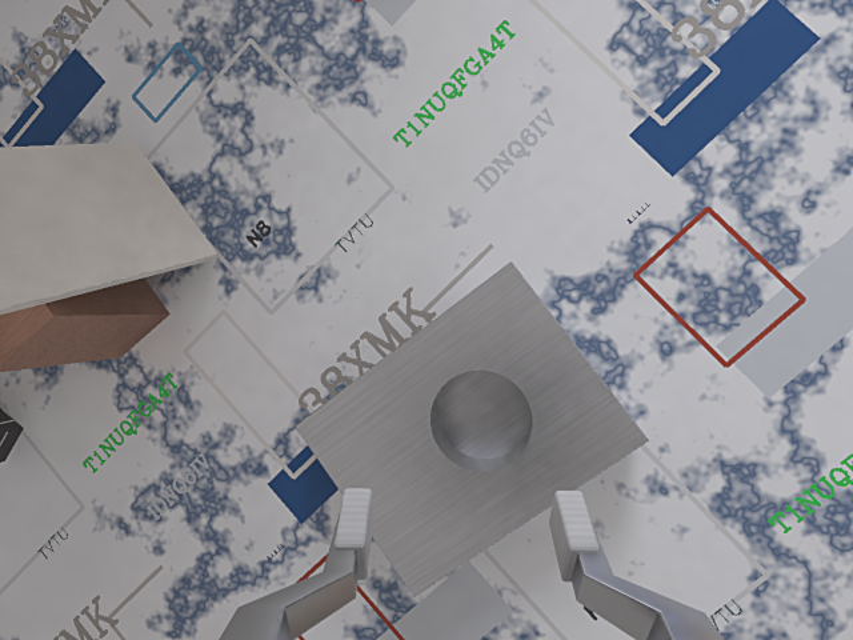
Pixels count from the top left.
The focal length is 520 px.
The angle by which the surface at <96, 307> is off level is 90°.
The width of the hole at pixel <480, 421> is 0.046m.
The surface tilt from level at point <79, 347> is 90°.
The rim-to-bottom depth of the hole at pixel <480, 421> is 0.020m.
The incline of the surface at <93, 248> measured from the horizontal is 61°.
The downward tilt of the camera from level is 80°.
